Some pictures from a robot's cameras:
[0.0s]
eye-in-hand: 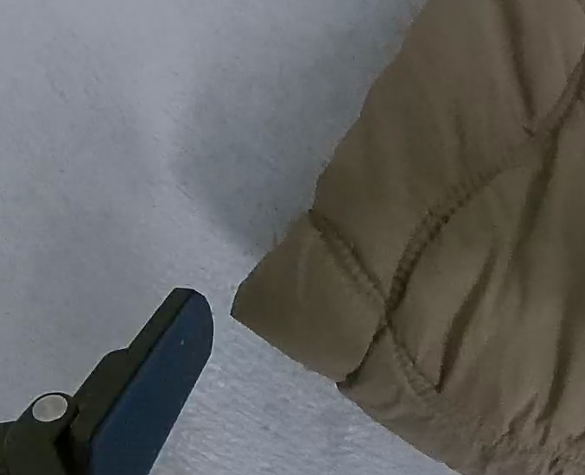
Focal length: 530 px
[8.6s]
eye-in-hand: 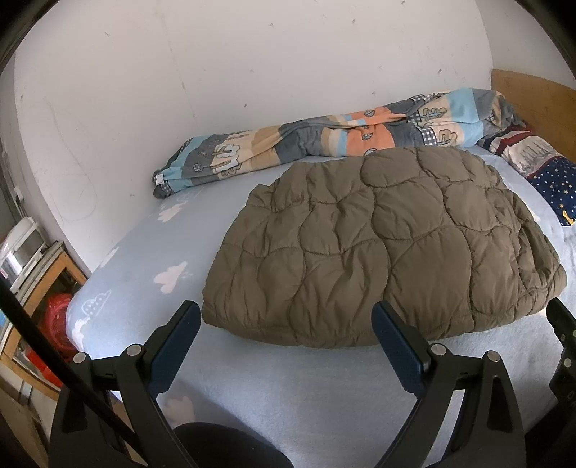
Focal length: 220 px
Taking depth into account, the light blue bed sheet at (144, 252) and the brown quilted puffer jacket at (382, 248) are 0.638 m apart.
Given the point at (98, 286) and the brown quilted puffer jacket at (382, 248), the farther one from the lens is the point at (98, 286).
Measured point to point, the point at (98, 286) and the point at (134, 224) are 0.402 m apart.
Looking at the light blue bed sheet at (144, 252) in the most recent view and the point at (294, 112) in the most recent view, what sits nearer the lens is the light blue bed sheet at (144, 252) in the most recent view.
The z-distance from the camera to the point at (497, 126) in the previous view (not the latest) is 0.114 m.
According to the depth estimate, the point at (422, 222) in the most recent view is 0.212 m from the camera.
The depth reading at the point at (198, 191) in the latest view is 0.857 m.
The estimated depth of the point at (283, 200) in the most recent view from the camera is 0.337 m.
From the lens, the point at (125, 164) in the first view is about 0.181 m away.
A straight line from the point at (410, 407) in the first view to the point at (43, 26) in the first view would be 0.187 m long.
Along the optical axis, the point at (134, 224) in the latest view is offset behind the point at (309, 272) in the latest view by 0.565 m.
